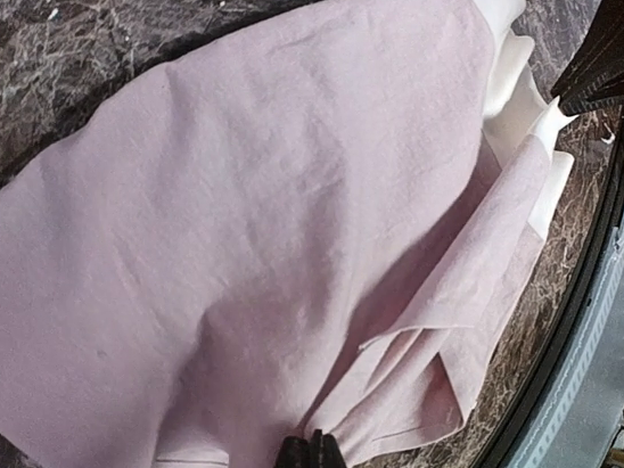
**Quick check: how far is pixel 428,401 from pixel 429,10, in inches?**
6.0 inches

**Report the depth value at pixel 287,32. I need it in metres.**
Somewhere near 0.099 metres.

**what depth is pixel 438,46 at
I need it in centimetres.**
12.4 centimetres, roughly.

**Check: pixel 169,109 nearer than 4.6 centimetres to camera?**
No.

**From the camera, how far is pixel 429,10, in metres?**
The camera is 0.125 metres from pixel 429,10.

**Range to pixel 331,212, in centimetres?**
About 10.0 centimetres.

